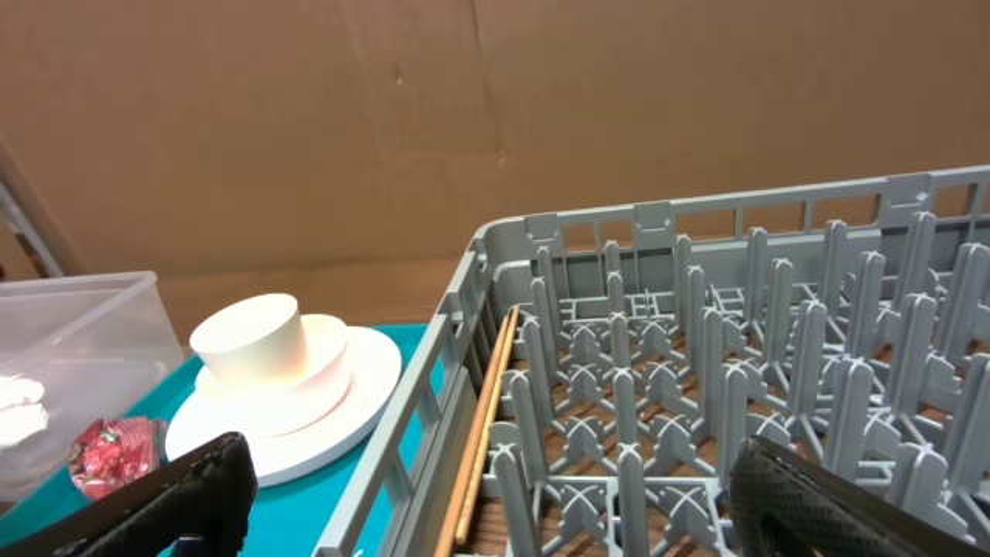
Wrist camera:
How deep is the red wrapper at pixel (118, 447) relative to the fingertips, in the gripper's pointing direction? Still 8.6 inches.
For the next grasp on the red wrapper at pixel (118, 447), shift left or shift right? From what I can see, left.
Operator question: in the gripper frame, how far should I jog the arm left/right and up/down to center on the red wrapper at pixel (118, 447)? Move the gripper 11.3 inches left and 8.1 inches down.
